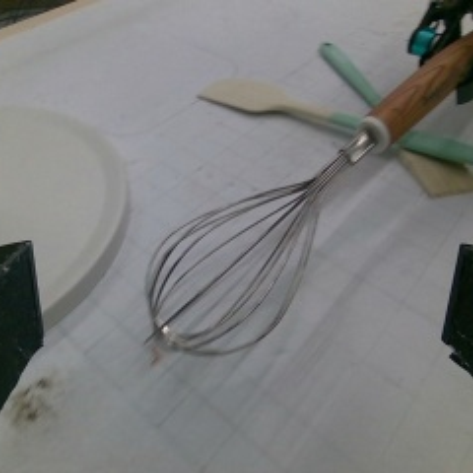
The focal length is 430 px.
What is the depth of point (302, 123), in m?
0.309
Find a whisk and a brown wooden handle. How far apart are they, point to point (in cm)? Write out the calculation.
Whisk: at (229, 261), depth ≈ 22.6 cm
Brown wooden handle: at (420, 93), depth ≈ 22.4 cm
Gap in the image plane ≈ 13.4 cm
Depth gap = 22.6 - 22.4 = 0.2 cm
Distance = √(gap in the image plane² + depth gap²) = √(13.4² + 0.2²) = 13.4 cm
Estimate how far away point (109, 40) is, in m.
0.410
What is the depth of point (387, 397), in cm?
17.6
